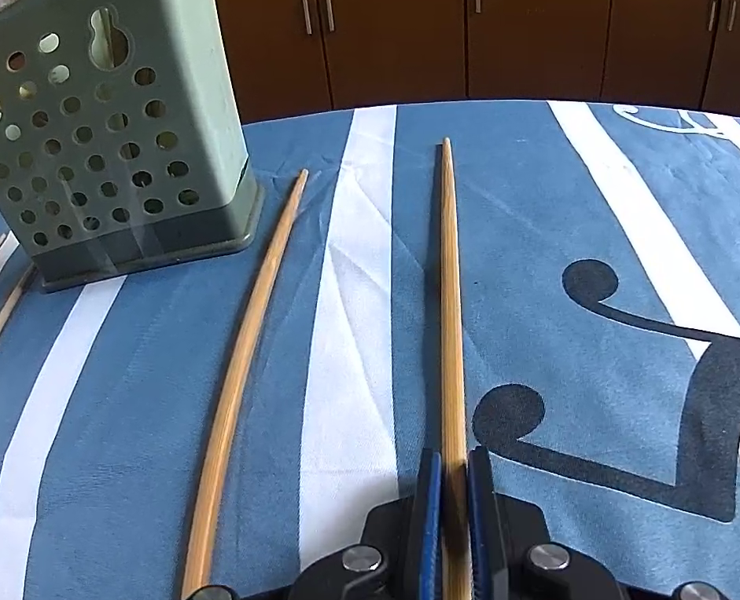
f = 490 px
Range to the spot at pixel (561, 568)? -> The spot at pixel (561, 568) sits about 6.4 cm away.
Depth of the spot at pixel (471, 29) minus depth of the spot at pixel (387, 217)? -> Around 95.3 cm deeper.
From the camera, how far is the spot at pixel (128, 383)? -> That's 17.3 cm.
Figure out whether the spot at pixel (431, 20) or the spot at pixel (279, 162) is nearer the camera. -> The spot at pixel (279, 162) is nearer the lens.
Compute the depth of the spot at pixel (335, 113) in camera coordinates. -> Roughly 32.3 cm.
Any idea how far the spot at pixel (561, 568) is from the spot at pixel (335, 113)? -> approx 31.6 cm
